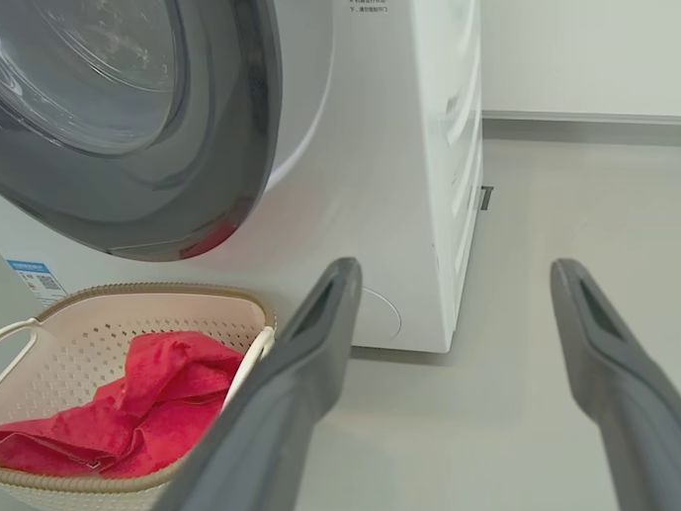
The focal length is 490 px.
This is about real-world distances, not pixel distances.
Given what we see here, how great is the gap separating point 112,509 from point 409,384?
0.328m

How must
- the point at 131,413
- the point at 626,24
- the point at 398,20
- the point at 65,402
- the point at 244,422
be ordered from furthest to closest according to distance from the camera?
the point at 626,24, the point at 65,402, the point at 131,413, the point at 398,20, the point at 244,422

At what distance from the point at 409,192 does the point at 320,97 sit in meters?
0.115

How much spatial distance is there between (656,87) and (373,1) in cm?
78.3

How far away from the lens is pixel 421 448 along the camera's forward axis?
53.4 cm

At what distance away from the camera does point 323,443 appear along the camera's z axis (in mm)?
570

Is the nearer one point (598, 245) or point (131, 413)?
point (131, 413)

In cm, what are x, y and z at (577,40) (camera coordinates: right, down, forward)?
(45.0, -41.8, 86.4)

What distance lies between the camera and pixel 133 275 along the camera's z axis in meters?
0.665

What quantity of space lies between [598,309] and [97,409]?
518 mm

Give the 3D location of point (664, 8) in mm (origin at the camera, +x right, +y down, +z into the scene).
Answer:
(577, -451, 776)

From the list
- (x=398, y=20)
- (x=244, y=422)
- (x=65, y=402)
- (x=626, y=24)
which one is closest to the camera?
(x=244, y=422)

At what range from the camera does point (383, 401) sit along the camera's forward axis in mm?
595

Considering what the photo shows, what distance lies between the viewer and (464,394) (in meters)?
0.575

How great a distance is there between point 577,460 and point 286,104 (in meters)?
0.467

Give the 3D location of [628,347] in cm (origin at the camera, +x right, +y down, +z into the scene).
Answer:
(5.0, 1.6, 7.7)

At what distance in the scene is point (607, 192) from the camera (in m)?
0.844

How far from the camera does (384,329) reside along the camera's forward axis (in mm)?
598

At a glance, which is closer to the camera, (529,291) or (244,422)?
(244,422)

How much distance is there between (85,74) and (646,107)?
94.2 cm

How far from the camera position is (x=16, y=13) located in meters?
0.519

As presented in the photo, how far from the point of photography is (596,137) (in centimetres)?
101.7
